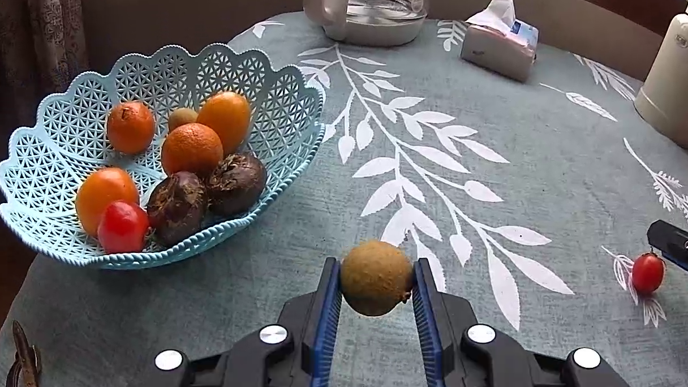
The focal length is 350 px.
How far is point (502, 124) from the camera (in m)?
0.312
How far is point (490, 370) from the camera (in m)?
0.063
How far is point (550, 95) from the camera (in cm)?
38.2
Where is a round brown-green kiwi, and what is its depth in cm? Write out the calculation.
Pixel: (377, 277)
Edges: (340, 278), (412, 278)
Size in pixels = 412 - 340 = 72 px
Real size ≈ 2.3 cm
Distance from the camera = focal length * real size / size in pixels = 350 * 2.3 / 72 = 11.2 cm
